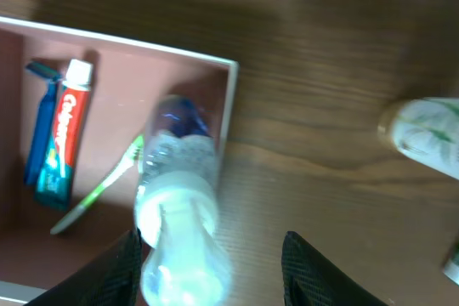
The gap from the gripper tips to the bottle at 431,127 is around 18cm.
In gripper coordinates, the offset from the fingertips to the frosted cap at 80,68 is 11cm left, 4cm up and 17cm forward.
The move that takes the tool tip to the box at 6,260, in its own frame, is 17cm left, 11cm down and 10cm forward.
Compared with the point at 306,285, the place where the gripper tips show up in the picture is higher.
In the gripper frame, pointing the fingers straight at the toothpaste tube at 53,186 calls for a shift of 15cm left and 7cm down.
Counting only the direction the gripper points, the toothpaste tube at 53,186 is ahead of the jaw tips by 15cm.
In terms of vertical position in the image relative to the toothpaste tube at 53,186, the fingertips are further down.
